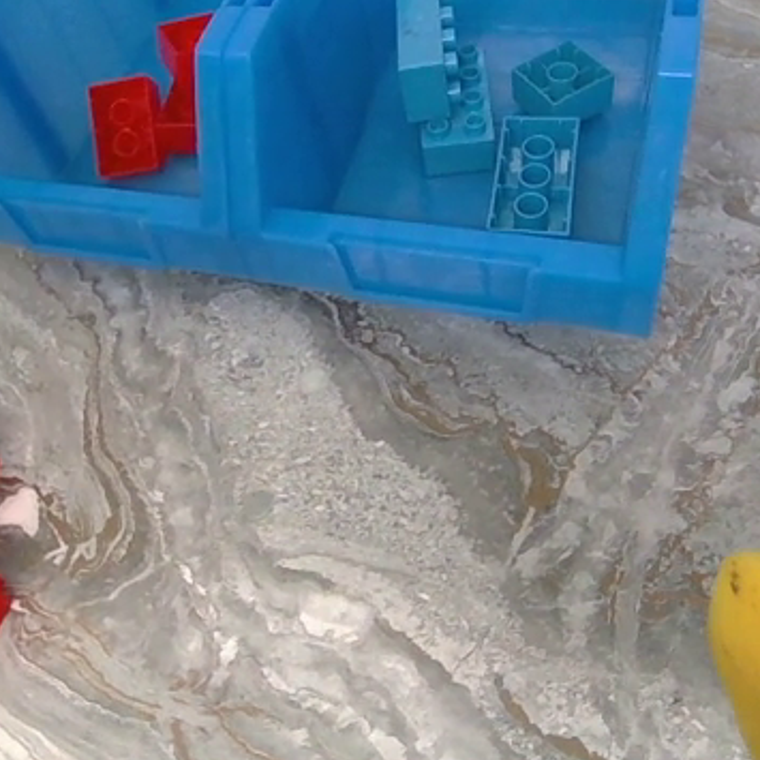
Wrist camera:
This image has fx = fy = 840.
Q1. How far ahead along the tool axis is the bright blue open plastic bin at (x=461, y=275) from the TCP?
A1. Approximately 0.201 m

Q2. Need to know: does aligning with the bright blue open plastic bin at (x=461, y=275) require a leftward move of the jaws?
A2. No

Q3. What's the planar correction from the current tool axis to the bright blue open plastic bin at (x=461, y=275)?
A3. Right 0.060 m, down 0.052 m

